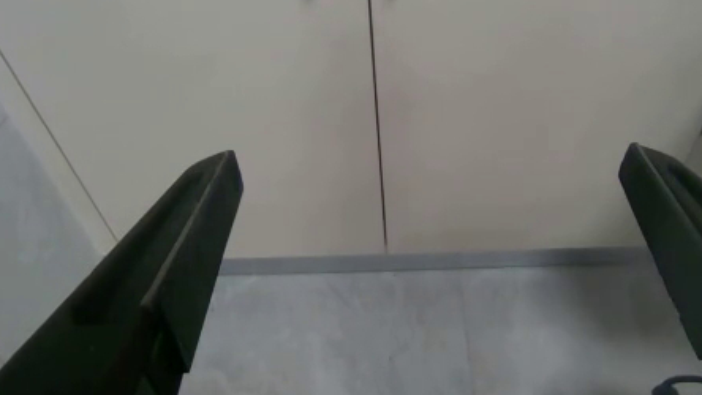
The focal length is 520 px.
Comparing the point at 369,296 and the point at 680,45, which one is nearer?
the point at 680,45

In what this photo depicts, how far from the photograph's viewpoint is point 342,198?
2.309ft

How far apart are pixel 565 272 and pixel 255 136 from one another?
1.839 feet

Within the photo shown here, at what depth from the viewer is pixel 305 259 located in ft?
2.85

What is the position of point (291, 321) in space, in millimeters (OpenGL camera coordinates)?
(-94, -197, -829)

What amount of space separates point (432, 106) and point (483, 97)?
59 millimetres

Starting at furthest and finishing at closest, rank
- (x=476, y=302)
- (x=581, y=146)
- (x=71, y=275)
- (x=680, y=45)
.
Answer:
1. (x=476, y=302)
2. (x=71, y=275)
3. (x=581, y=146)
4. (x=680, y=45)

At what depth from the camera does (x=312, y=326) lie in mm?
820

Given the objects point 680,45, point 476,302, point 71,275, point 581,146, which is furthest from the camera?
point 476,302

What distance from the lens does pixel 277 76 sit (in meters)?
0.57

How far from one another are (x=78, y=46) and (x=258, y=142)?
21.4 centimetres

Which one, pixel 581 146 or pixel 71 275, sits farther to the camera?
pixel 71 275

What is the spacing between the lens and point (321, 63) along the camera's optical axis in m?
0.56

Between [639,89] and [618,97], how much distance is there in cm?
2.4

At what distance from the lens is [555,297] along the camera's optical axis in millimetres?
814

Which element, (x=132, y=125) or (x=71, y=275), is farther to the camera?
(x=71, y=275)

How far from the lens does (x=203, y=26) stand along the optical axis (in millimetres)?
536

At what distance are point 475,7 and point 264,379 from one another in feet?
1.93

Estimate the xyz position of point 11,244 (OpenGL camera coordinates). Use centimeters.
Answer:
(-39.6, -5.4, -62.9)

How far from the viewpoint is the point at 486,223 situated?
72.9cm

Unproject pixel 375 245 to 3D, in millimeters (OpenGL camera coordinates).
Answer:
(36, -72, -773)

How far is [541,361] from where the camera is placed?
0.75 m

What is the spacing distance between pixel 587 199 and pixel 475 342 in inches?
10.79
